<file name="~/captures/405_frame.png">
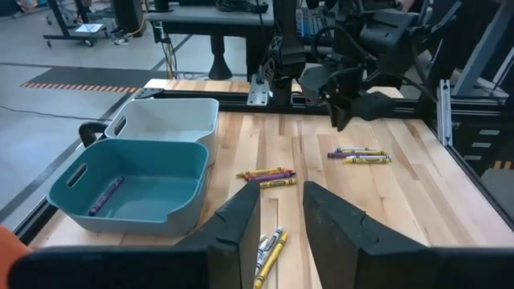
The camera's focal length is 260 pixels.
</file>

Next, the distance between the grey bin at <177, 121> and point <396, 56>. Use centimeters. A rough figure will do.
They're about 44 centimetres apart.
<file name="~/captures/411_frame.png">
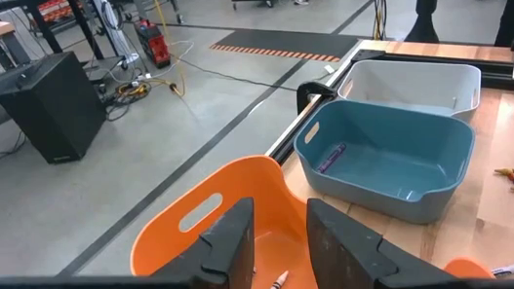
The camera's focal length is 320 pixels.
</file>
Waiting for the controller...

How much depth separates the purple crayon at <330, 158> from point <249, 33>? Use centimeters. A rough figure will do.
About 307 centimetres further away.
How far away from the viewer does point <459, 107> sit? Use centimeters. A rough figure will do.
Approximately 53 centimetres.
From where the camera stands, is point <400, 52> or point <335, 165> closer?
Point <335, 165> is the nearer one.
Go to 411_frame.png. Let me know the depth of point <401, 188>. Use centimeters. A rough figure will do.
It's roughly 44 centimetres from the lens.
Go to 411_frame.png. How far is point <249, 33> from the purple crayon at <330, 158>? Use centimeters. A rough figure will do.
I get 332 centimetres.
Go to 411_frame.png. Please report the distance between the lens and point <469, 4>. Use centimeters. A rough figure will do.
Close to 309 centimetres.
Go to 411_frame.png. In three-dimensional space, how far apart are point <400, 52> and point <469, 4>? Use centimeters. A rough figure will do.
roughly 311 centimetres
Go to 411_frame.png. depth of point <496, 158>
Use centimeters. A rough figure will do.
It's about 45 centimetres away.
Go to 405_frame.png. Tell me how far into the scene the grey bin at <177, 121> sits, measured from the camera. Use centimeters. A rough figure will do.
Close to 58 centimetres.
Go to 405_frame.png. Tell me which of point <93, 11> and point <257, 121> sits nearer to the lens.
Pretty sure it's point <257, 121>.
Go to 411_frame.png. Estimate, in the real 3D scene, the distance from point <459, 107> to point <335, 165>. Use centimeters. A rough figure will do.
Straight line: 24 centimetres.
